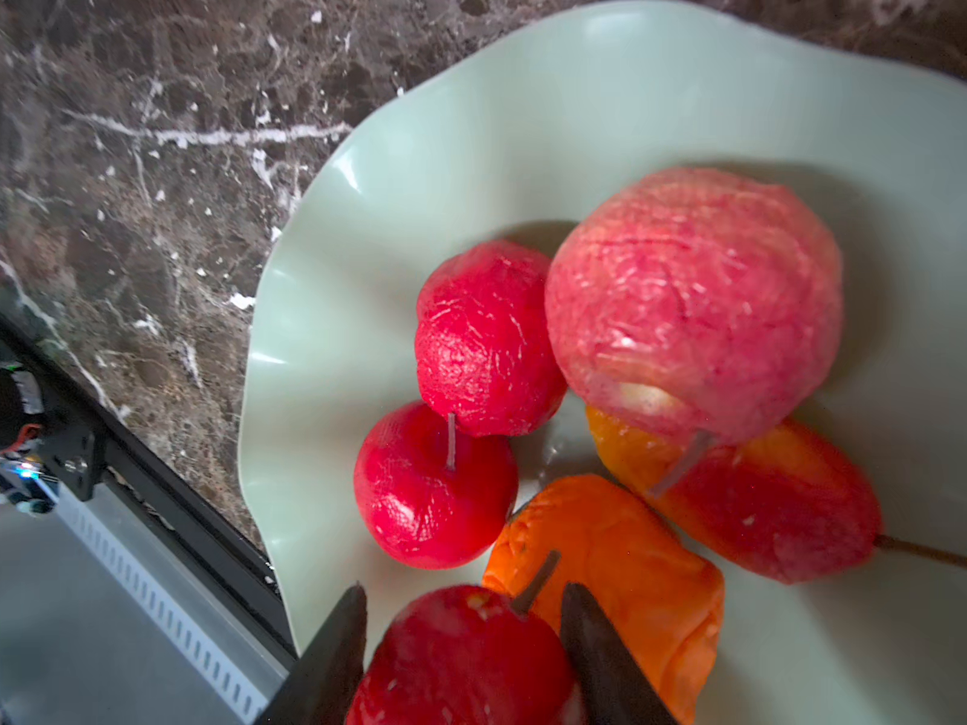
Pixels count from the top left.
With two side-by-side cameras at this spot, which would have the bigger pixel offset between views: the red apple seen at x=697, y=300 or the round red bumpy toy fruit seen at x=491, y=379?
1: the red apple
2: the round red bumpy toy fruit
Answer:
1
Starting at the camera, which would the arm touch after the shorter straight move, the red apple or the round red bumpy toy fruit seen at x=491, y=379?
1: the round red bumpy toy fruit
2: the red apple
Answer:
2
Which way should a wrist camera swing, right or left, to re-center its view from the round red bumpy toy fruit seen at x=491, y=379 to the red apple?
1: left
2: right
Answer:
2
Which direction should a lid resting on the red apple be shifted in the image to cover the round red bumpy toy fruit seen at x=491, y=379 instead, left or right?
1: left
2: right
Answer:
1
